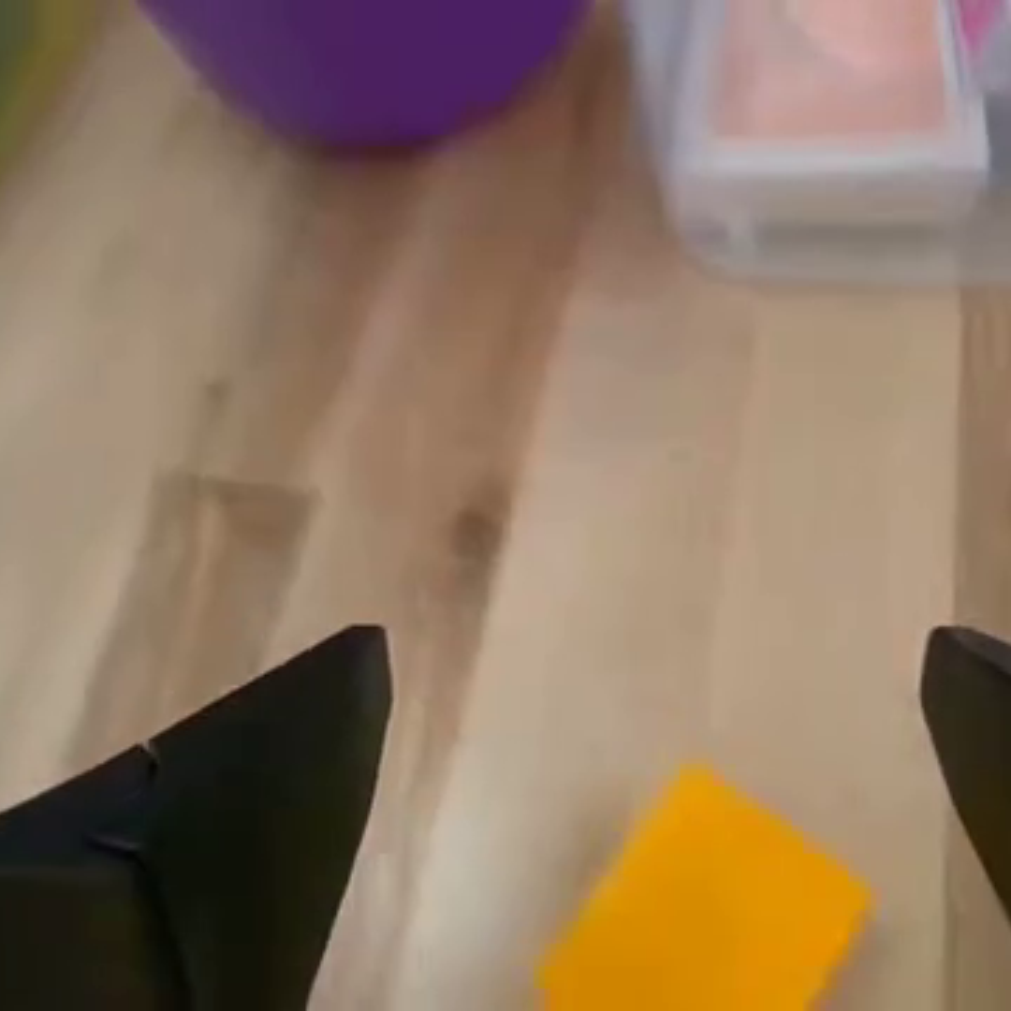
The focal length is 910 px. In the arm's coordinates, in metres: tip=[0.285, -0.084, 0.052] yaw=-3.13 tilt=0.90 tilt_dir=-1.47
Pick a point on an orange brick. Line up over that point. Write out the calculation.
Orange brick: at (706, 900)
Going straight down, the gripper lands at: (682, 797)
Error right in the picture ≈ 0.003 m
Error up in the picture ≈ -0.021 m
Picture right, in the arm's axes = (cos(yaw), sin(yaw)) = (cos(-3.13), sin(-3.13)) = (-1.000, -0.012)
Picture up, in the arm's axes = (-sin(yaw), cos(yaw)) = (0.012, -1.000)
Move = error right × picture right + error up × picture up = 0.003 × (-1.000, -0.012) + (-0.021) × (0.012, -1.000) = (-0.003, 0.021) m
New position = tip + move = (0.285, -0.084) + (-0.003, 0.021) = (0.282, -0.063) m
Length of the move = √((-0.003)² + 0.021²) = 0.021 m
Lined up to begin with (within 0.02 m)? 0.021 ≥ 0.02, so no
